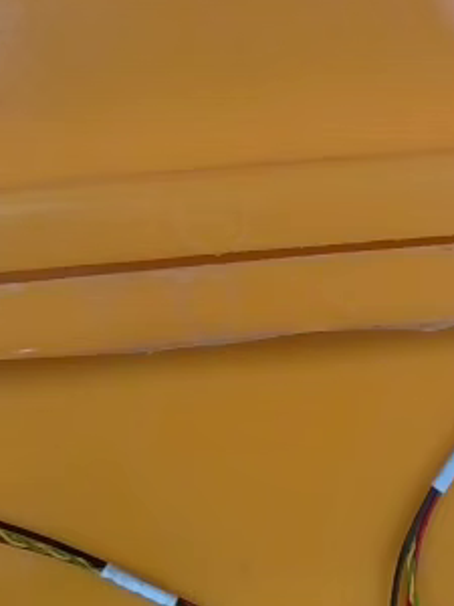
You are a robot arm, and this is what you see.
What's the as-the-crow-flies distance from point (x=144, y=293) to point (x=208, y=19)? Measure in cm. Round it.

9 cm

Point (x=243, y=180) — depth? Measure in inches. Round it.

6 in

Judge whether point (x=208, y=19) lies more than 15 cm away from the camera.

Yep

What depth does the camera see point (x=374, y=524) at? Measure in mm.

228 mm

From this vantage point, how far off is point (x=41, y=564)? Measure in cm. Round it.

24 cm

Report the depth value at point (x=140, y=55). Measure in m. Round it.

0.22 m

